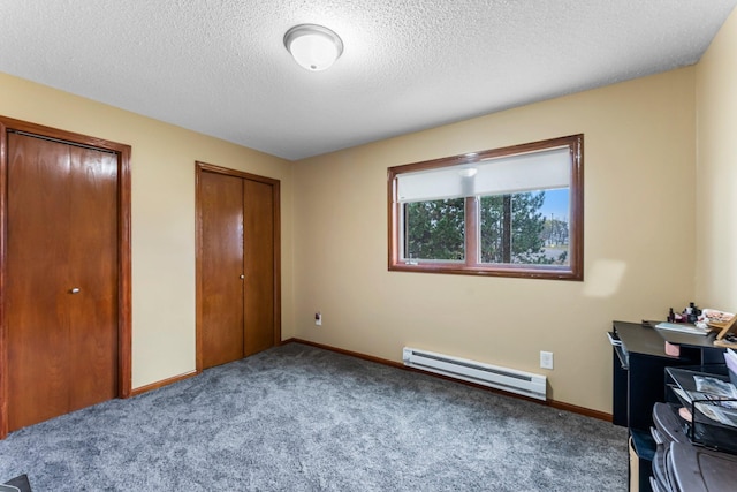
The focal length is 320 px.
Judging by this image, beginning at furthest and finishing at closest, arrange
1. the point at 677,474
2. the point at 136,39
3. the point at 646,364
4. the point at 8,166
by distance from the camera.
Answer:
the point at 8,166 > the point at 136,39 > the point at 646,364 > the point at 677,474

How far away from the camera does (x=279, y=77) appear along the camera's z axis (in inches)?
83.2

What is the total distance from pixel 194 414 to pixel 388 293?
194 cm

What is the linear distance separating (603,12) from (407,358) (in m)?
2.84

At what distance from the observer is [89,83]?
2193 mm

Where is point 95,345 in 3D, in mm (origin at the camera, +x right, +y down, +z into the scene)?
(-2142, 776, 2488)

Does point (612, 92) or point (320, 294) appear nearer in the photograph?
point (612, 92)

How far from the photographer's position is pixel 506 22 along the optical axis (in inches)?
63.1

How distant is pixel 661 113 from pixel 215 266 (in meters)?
3.87

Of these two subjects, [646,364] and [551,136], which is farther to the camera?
[551,136]

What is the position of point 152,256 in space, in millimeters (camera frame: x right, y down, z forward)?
(-1894, 91, 2787)

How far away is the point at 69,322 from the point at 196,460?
1500mm

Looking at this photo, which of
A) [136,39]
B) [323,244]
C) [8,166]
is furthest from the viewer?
[323,244]

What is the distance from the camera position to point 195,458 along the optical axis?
6.10 ft

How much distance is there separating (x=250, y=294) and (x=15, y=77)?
249 centimetres

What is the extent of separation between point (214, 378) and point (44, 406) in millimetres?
1128

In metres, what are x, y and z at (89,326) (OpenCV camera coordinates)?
(-2.16, 0.62, 2.46)

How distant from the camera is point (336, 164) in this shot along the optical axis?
375 centimetres

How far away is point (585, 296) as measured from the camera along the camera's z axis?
230cm

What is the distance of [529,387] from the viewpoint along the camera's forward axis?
2443 mm

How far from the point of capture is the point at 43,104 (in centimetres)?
221

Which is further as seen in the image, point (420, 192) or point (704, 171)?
point (420, 192)

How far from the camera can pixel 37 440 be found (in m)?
2.01
